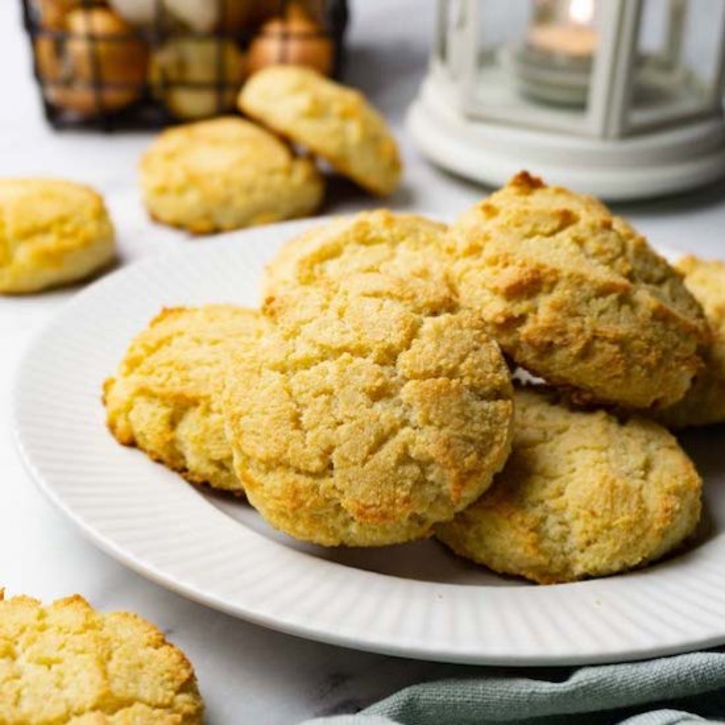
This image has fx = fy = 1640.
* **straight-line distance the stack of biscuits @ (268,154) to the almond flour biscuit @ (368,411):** 23 cm.
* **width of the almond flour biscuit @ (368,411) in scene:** 7 cm.
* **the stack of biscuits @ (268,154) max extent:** 10 cm.
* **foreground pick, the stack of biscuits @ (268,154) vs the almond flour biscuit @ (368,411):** The almond flour biscuit.
